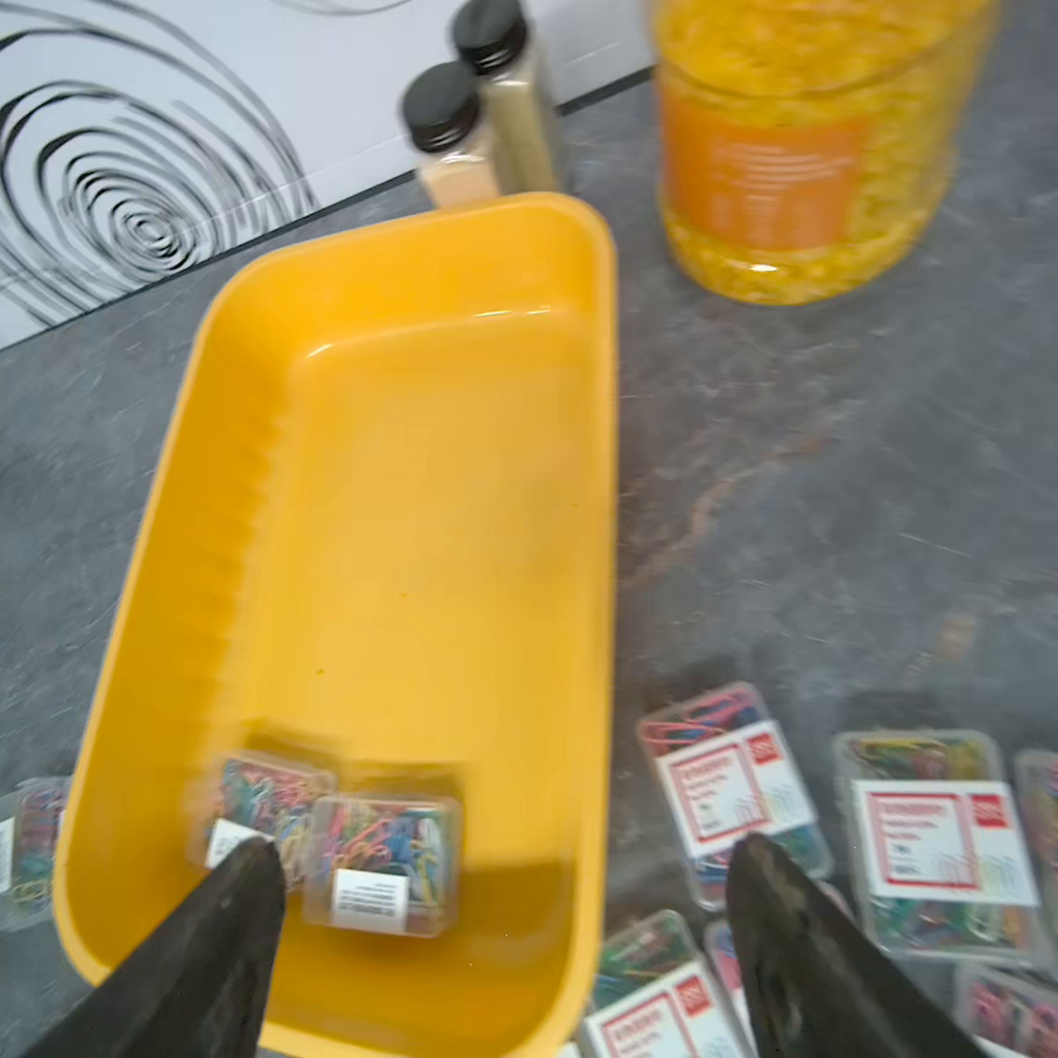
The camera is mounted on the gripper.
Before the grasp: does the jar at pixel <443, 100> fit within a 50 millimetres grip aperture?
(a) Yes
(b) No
(a) Yes

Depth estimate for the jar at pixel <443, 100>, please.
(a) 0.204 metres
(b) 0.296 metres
(b) 0.296 metres

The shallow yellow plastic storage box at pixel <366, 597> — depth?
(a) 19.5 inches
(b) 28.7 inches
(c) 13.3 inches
(c) 13.3 inches

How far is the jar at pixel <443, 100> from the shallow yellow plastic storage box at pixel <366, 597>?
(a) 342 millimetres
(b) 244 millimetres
(b) 244 millimetres

